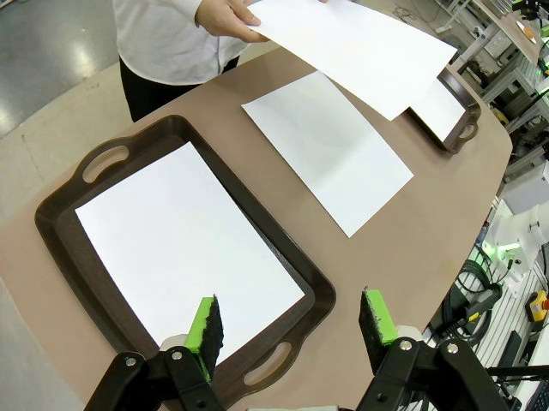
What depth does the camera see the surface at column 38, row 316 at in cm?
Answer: The camera is 33.6 cm from the surface at column 38, row 316.
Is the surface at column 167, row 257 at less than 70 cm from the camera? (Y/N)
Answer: Y
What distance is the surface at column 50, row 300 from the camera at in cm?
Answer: The camera is 34.9 cm from the surface at column 50, row 300.
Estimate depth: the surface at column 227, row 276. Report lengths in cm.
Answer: Looks like 42.4 cm.
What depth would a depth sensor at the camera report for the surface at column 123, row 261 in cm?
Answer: Estimated at 39.3 cm.
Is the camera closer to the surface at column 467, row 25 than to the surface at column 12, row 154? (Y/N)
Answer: N
